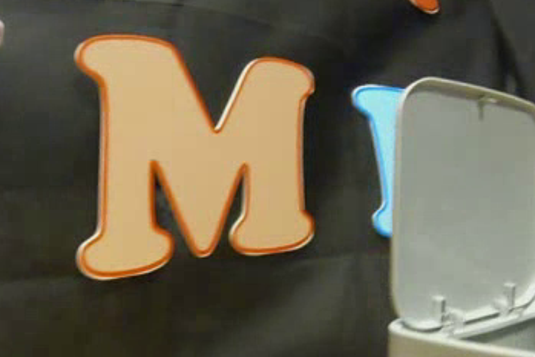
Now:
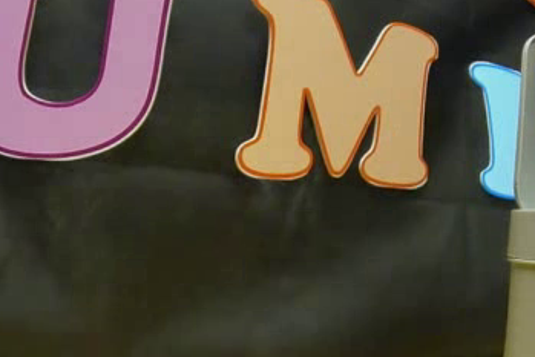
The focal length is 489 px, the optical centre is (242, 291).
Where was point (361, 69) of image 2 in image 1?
[219, 124]
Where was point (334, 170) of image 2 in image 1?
[200, 249]
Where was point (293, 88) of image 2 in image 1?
[138, 162]
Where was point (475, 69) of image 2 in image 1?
[360, 95]
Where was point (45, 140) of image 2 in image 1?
out of view
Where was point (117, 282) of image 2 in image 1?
out of view
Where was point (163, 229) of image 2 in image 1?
[13, 343]
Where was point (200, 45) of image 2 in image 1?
[21, 128]
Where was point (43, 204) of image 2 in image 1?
out of view
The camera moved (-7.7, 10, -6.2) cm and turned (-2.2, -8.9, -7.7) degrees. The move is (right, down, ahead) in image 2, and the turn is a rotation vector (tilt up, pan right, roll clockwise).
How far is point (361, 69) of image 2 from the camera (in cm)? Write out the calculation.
Match in image 1: (219, 124)
Lens distortion: too large to triangulate
Depth by eye ≈ 61.3 cm
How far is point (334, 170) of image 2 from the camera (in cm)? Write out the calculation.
Match in image 1: (200, 249)
Lens distortion: too large to triangulate
Depth by eye ≈ 62.4 cm
